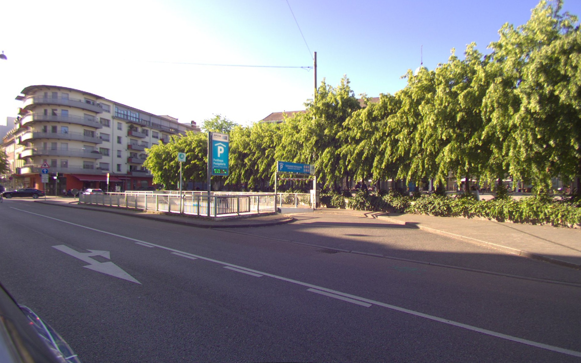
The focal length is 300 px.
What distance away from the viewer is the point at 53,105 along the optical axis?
50.5m

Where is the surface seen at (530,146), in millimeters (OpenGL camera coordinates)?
(8688, 1181, -10752)

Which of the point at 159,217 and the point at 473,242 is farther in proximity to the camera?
the point at 159,217

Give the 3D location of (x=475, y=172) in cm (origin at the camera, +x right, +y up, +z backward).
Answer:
(964, 39, -1532)

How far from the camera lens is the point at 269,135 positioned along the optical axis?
26.9 meters

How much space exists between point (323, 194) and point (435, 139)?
1054 cm

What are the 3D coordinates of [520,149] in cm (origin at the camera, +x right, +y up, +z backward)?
(845, 109, -1090)

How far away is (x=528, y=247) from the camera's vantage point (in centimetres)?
741

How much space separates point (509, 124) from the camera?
11.3 m

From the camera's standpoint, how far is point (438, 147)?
13.4 m

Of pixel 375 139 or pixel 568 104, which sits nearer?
pixel 568 104

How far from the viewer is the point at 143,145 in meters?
69.4

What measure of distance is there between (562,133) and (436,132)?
14.6ft

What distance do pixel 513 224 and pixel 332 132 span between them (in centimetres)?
1082

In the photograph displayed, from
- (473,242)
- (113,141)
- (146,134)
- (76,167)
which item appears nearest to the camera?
(473,242)

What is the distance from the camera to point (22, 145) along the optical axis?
5795 centimetres

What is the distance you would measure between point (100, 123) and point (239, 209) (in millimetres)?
56084

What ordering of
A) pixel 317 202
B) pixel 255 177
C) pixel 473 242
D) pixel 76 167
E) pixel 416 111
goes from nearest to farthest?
pixel 473 242 < pixel 416 111 < pixel 317 202 < pixel 255 177 < pixel 76 167

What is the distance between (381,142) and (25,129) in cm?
6804

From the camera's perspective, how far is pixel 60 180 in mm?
52168

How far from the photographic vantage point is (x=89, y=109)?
54366 mm

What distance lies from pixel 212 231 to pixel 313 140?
9869 millimetres

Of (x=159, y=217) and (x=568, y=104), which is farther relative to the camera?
(x=159, y=217)
